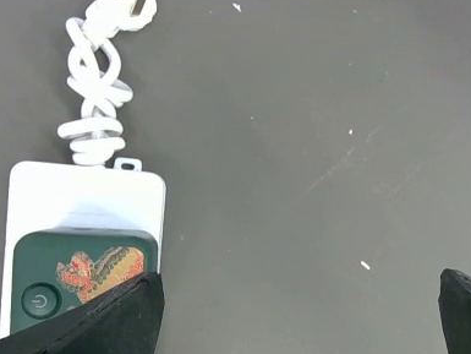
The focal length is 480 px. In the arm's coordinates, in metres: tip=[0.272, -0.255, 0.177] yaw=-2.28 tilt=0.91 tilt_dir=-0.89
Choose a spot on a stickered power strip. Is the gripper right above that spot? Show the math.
Stickered power strip: at (100, 213)
Going straight down, the gripper lands at: (246, 256)
Error right in the picture ≈ -0.082 m
Error up in the picture ≈ 0.025 m
Picture right, in the arm's axes = (cos(yaw), sin(yaw)) = (cos(-2.28), sin(-2.28)) = (-0.651, -0.759)
Picture up, in the arm's axes = (-sin(yaw), cos(yaw)) = (0.759, -0.651)
Move = error right × picture right + error up × picture up = -0.082 × (-0.651, -0.759) + 0.025 × (0.759, -0.651) = (0.072, 0.046) m
Goal = tip + move = (0.272, -0.255) + (0.072, 0.046) = (0.344, -0.209) m
Distance to move = √(0.072² + 0.046²) = 0.085 m
Lined up (within 0.02 m)? 0.085 ≥ 0.02, so no
